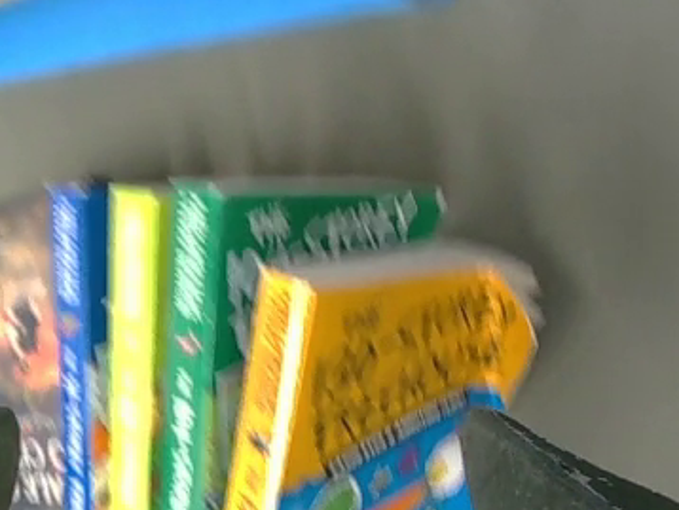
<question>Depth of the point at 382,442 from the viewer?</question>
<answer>The point at 382,442 sits about 10.3 inches away.</answer>
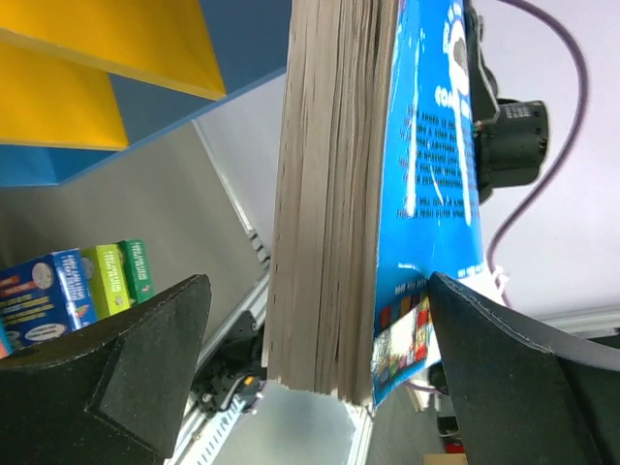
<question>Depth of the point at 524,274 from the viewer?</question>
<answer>The point at 524,274 sits about 29.7 inches away.</answer>
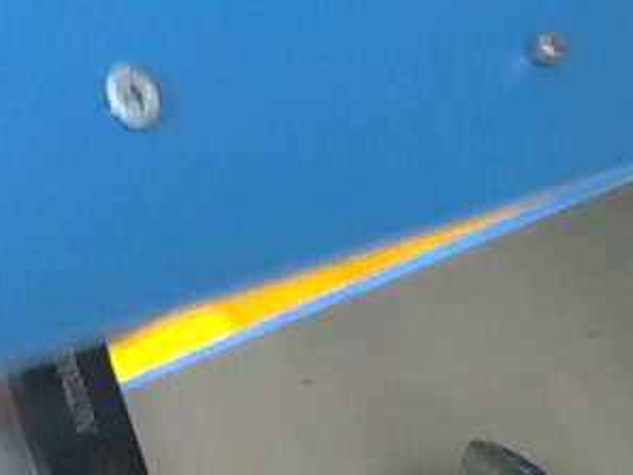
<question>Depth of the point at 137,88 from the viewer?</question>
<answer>The point at 137,88 sits about 5.6 inches away.</answer>
